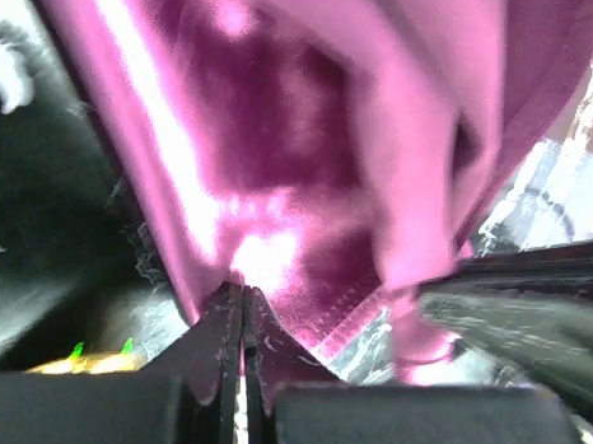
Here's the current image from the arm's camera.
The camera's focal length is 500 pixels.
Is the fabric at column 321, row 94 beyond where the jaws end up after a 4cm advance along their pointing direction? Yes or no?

no

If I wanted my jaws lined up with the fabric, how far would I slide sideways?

right by 1.9cm

